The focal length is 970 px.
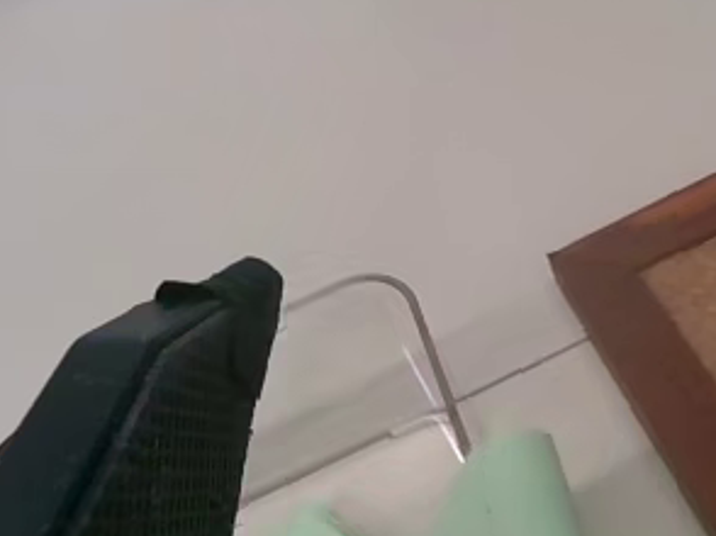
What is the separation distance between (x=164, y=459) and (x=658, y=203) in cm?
19.9

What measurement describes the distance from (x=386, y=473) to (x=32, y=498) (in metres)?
0.177

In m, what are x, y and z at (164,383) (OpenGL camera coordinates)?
(-0.014, -0.009, -0.078)

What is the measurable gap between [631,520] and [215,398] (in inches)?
5.59

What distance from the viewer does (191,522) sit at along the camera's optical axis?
83 millimetres

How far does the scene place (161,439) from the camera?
7.7 centimetres

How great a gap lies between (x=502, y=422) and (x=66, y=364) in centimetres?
16.7

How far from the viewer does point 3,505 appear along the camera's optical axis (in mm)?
68

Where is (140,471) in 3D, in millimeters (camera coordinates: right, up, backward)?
(-15, -15, -73)

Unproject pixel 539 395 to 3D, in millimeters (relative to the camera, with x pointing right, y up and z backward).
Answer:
(44, -32, -234)

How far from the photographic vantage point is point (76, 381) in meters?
0.078

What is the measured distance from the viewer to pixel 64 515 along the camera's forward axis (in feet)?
0.217

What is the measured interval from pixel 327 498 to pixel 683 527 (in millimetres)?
85

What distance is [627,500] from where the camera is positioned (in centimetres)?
20.7

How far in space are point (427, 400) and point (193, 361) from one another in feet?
0.552

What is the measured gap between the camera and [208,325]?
0.089 m

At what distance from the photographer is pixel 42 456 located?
0.071 meters

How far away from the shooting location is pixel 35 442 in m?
0.072
